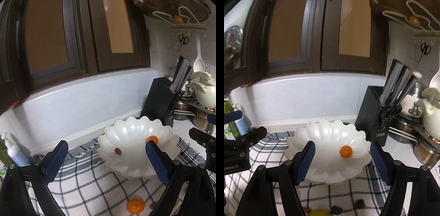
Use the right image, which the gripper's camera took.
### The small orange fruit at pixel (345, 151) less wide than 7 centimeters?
Yep.

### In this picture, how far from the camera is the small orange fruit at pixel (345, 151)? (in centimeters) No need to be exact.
Around 33 centimeters.

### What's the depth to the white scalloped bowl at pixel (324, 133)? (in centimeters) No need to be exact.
About 42 centimeters.

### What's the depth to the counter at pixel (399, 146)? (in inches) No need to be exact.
It's about 16 inches away.

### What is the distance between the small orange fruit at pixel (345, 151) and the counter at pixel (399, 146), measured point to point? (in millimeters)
~255 millimeters

